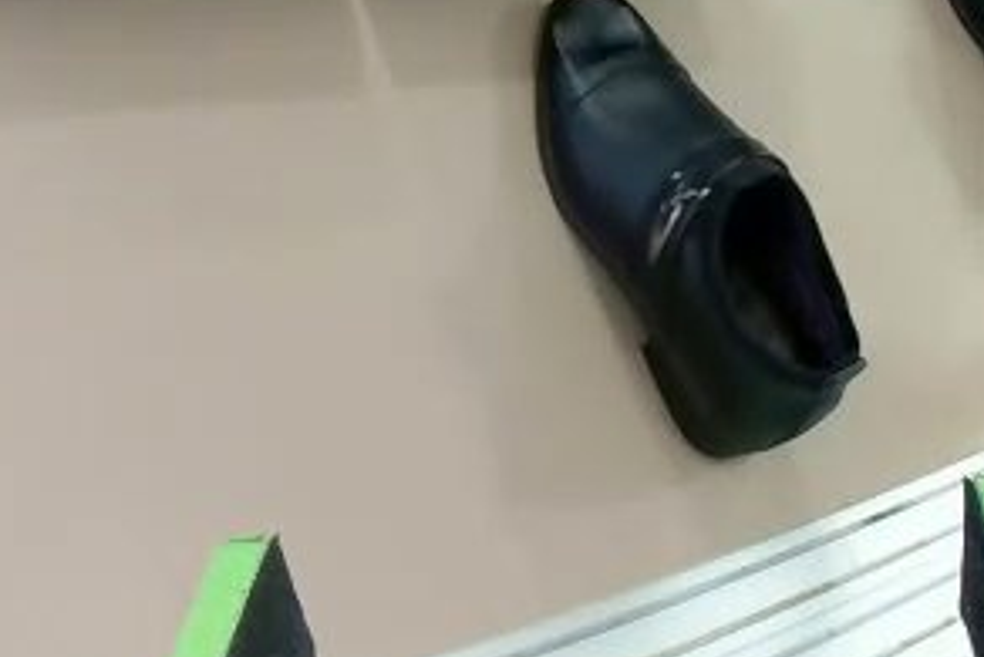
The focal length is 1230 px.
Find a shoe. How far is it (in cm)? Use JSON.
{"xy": [692, 217], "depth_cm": 56.9}
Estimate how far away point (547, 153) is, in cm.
64.6
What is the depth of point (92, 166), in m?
0.523
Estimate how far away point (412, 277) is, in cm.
58.0
